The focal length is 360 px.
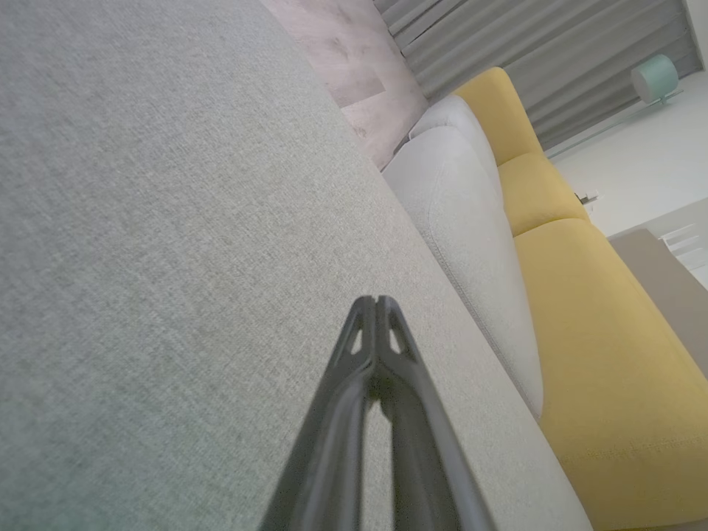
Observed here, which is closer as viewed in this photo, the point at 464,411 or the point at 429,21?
the point at 464,411

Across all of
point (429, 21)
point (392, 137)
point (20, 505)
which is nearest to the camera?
point (20, 505)

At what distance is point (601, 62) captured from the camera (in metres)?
2.854

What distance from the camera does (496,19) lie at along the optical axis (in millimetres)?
2925

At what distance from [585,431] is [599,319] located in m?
0.358

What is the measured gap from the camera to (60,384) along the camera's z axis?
103mm

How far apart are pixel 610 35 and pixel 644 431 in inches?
132.54

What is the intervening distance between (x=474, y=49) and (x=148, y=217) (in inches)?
143.26

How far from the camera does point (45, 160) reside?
0.408 ft

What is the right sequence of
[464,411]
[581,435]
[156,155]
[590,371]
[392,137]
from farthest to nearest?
[392,137] → [590,371] → [581,435] → [464,411] → [156,155]

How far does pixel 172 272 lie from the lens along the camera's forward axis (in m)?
0.142

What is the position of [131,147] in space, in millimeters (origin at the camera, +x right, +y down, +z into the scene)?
(-91, -48, 152)

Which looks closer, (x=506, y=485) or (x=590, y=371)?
(x=506, y=485)

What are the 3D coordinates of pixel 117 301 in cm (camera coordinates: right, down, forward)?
(-7.9, 1.2, 12.3)

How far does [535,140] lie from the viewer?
2.540 m

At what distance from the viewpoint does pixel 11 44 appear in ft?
0.435

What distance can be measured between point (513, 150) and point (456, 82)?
1.101 meters

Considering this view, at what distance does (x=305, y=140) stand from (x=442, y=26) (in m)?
3.483

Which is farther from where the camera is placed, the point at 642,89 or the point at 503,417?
the point at 642,89

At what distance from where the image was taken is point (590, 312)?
3.225 ft

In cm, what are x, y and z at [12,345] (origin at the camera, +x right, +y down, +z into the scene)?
(-9.4, 2.2, 9.9)

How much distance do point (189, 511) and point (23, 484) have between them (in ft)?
0.153

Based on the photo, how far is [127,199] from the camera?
0.462 ft
